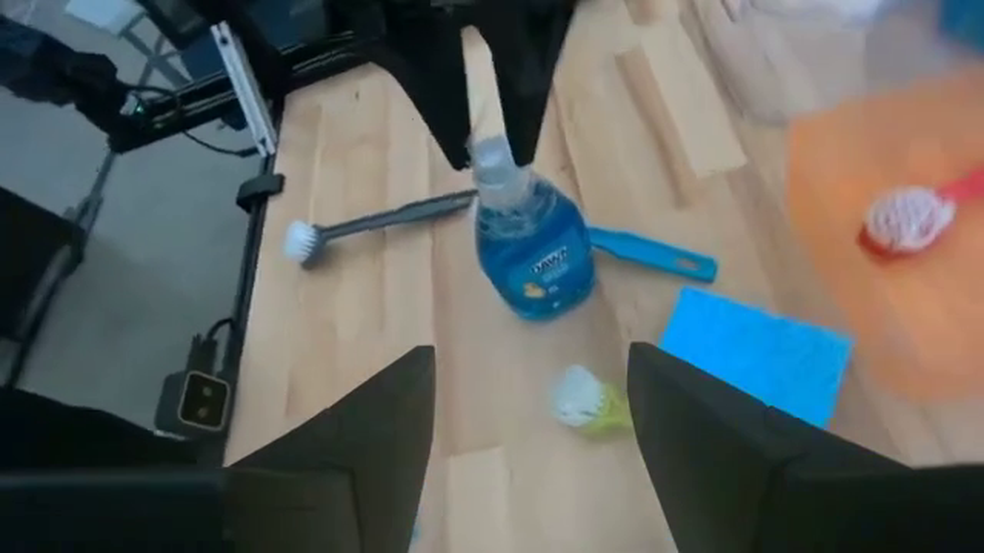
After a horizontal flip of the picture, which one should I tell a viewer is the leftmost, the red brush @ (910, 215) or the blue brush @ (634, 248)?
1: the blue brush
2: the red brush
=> 2
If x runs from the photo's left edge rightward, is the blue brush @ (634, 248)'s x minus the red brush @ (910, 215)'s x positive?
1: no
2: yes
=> 1
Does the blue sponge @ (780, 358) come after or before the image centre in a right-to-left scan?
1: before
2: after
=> 1
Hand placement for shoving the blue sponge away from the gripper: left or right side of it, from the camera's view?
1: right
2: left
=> 2
